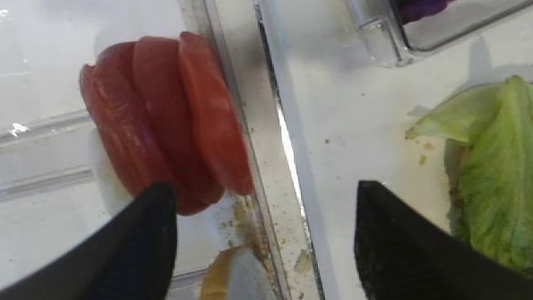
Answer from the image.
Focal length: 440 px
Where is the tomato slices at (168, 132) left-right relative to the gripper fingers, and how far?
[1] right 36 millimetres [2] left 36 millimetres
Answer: 2
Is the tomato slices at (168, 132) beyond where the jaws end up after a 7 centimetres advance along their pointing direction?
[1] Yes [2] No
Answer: 2
